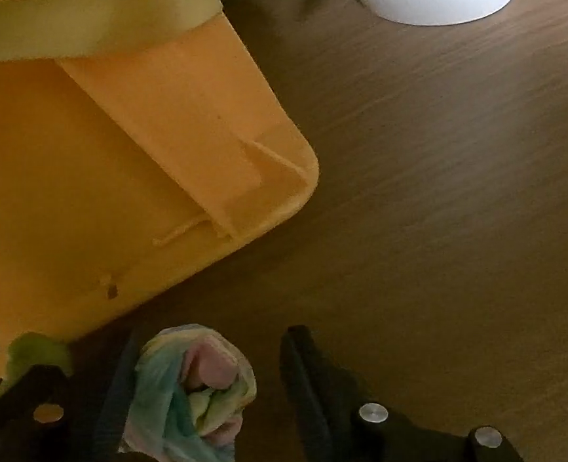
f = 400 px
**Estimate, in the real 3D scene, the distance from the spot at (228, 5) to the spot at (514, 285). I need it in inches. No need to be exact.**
11 inches

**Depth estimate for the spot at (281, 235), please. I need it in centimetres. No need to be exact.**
16 centimetres

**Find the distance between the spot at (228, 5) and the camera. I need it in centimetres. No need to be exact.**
29 centimetres

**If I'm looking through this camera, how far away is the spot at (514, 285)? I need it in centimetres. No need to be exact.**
11 centimetres

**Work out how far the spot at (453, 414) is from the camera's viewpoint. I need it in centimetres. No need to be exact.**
10 centimetres

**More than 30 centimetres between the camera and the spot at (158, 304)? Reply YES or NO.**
NO

